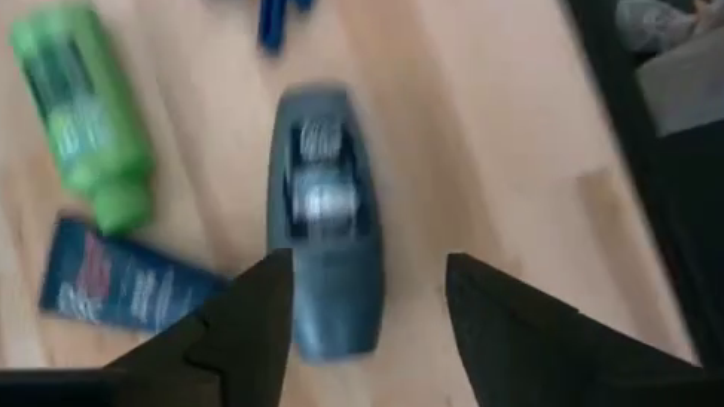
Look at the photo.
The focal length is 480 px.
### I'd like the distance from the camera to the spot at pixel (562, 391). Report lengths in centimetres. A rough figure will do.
7 cm.

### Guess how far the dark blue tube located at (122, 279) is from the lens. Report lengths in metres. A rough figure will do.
0.20 m.

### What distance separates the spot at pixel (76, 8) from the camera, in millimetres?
194 mm.

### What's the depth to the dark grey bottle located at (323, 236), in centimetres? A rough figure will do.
18 cm.

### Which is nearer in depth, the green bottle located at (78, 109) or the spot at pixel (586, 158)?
The green bottle located at (78, 109).

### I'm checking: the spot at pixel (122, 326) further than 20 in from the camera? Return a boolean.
False

